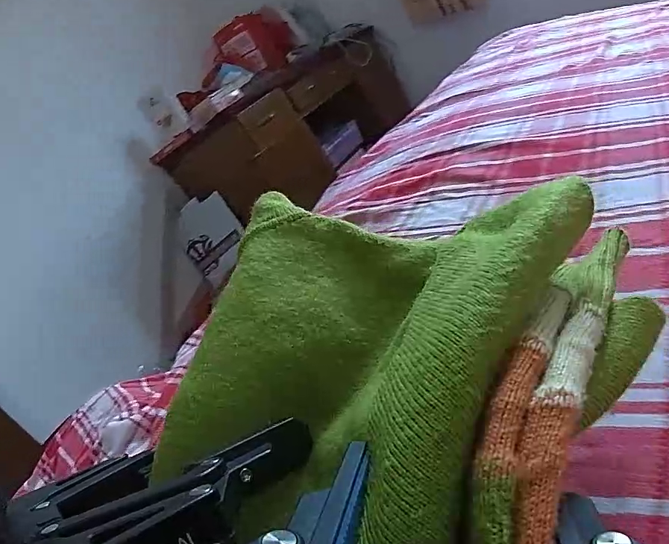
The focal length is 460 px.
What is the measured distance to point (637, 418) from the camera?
0.15 metres

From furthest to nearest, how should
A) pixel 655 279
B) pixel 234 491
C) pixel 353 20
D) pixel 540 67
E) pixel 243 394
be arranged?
pixel 353 20 → pixel 540 67 → pixel 655 279 → pixel 243 394 → pixel 234 491

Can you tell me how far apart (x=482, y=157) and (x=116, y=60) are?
1.98 m

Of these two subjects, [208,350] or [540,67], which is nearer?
[208,350]

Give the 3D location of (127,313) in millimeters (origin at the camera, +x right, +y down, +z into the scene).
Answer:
(-862, 140, 1748)

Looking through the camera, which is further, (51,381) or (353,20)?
(353,20)

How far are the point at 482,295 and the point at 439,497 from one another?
0.05m

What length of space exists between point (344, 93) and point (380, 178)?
175.0 centimetres

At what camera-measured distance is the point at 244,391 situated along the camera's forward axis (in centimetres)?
17.8

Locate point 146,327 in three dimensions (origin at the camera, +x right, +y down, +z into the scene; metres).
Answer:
(-0.798, 0.202, 1.804)

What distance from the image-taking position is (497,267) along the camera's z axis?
0.11 m

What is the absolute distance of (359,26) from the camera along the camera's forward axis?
2.15m

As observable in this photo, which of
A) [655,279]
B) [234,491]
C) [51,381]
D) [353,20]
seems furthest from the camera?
[353,20]

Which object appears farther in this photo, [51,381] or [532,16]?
[532,16]

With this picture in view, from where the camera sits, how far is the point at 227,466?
14.6 cm

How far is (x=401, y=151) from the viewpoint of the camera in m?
0.60

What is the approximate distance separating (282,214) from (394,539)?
0.17 meters

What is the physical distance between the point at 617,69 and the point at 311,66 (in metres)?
1.59

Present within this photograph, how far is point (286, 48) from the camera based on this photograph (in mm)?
2194

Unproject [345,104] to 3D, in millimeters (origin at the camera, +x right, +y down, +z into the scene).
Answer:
(24, -825, 2171)

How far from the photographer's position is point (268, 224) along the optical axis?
224 millimetres

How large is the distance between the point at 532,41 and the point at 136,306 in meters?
1.67

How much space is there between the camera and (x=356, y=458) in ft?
0.32
